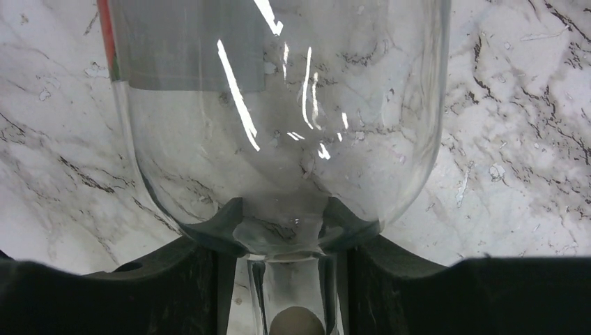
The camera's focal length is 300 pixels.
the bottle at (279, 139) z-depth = 14cm
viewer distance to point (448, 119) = 14cm
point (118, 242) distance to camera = 16cm
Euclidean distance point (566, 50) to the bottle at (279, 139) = 13cm
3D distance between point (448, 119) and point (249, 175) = 10cm
